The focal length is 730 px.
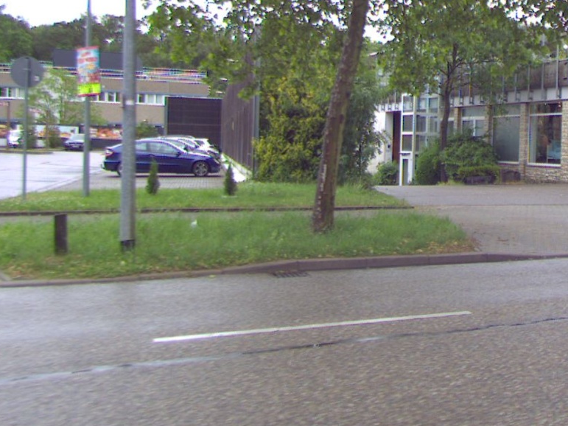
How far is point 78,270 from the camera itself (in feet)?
31.8

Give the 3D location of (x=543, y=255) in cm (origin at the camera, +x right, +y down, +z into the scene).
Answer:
(397, 65, 1072)

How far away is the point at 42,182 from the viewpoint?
728 inches

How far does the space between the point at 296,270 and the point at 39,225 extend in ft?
12.5

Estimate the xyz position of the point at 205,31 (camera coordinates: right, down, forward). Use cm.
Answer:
(-165, -377, 1607)

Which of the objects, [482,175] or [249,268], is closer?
[249,268]

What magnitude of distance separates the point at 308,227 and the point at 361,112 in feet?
31.7

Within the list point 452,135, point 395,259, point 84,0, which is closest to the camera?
point 395,259

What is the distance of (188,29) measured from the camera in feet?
49.4

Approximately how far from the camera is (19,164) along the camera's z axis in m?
15.9

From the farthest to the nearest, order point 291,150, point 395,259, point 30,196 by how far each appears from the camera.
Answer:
point 291,150 → point 30,196 → point 395,259

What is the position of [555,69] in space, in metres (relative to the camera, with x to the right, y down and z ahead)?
(11.08, -5.64, 28.15)

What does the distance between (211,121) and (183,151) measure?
3671cm

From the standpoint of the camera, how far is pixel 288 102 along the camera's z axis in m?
22.4

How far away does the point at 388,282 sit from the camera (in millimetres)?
8561

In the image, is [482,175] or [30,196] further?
[482,175]

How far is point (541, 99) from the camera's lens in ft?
113

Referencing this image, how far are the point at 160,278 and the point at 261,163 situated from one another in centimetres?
1328

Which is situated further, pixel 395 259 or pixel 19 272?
pixel 395 259

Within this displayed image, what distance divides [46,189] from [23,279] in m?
8.30

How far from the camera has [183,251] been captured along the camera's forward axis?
1030 centimetres

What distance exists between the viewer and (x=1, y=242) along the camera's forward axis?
1071 centimetres

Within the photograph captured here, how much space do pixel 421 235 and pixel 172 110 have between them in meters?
55.7
